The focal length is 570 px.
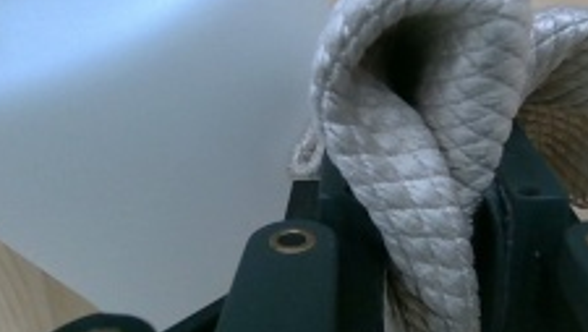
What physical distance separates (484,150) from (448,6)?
0.021 meters

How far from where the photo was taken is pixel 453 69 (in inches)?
2.89

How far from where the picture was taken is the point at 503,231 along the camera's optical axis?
74 mm

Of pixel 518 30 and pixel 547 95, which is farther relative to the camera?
pixel 547 95

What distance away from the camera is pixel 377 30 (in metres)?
0.070

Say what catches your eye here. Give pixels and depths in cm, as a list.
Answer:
- cloth (442, 126): 7.8 cm

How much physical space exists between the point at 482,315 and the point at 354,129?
3.3 centimetres

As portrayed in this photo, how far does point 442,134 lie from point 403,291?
0.023 m

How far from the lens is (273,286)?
6.5 cm

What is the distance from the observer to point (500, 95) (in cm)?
7.2

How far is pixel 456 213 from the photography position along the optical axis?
0.244 feet

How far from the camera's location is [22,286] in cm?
19.4

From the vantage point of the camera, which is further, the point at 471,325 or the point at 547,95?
the point at 547,95

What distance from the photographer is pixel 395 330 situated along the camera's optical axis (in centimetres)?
8.5

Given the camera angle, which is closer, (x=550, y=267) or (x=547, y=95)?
(x=550, y=267)

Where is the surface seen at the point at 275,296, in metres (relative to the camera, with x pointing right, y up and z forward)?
(-0.002, -0.014, 0.063)

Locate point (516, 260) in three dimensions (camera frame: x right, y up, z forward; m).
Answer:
(0.029, -0.012, 0.073)

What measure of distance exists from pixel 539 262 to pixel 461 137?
2.0 centimetres
